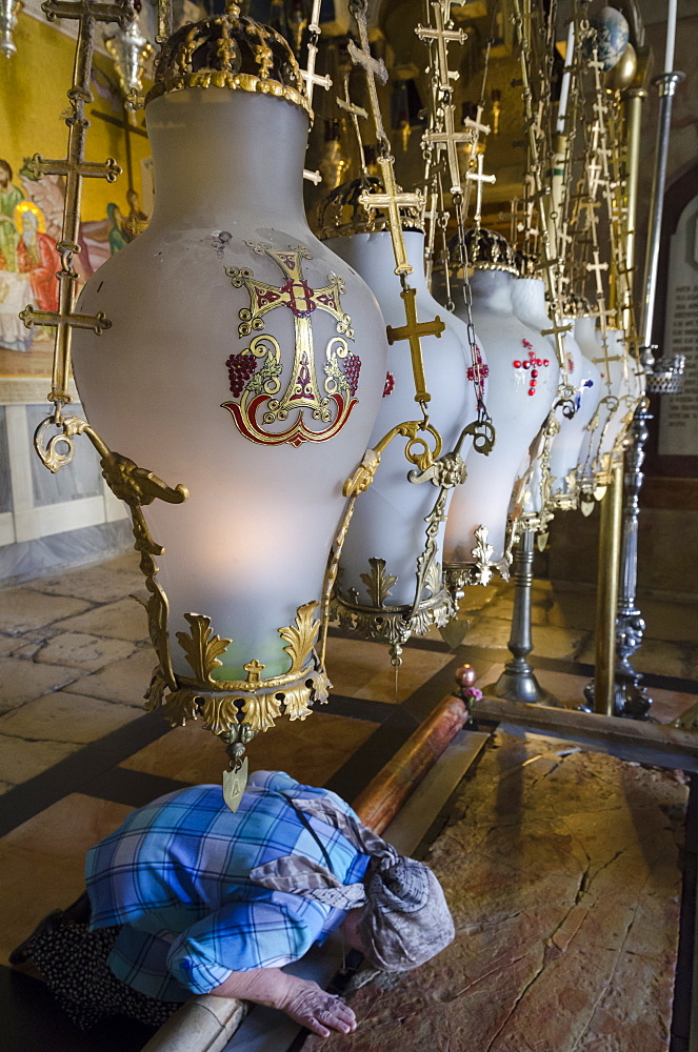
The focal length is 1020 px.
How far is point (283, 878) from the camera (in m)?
2.00
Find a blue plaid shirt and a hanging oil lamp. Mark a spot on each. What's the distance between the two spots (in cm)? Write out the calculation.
Blue plaid shirt: at (212, 885), depth ≈ 211.2 cm
Hanging oil lamp: at (400, 496), depth ≈ 130.2 cm
Difference in the image plane ≈ 85.9 cm
Depth difference = 211.2 - 130.2 = 81.0 cm
Total distance = sqrt(difference in the image plane^2 + depth difference^2) = sqrt(85.9^2 + 81.0^2) = 118.1 cm
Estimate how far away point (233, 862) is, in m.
2.10
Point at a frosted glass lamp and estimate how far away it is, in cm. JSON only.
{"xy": [233, 379], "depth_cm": 96.5}
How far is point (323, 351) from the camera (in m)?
0.99
